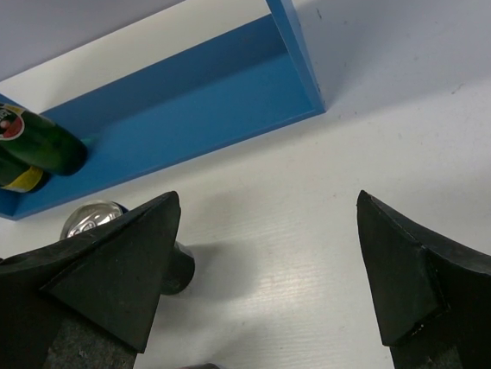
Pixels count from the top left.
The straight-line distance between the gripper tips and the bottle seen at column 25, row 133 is 430mm.
